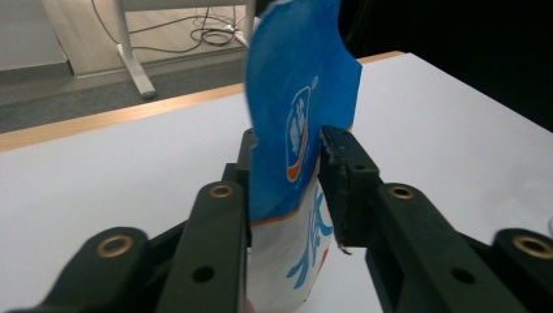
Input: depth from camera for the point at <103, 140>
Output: about 27.2 cm
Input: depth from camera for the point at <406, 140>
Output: about 35.5 cm
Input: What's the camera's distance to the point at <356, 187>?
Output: about 8.2 cm
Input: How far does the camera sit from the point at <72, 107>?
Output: about 124.6 cm
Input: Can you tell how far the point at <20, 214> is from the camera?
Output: about 20.8 cm
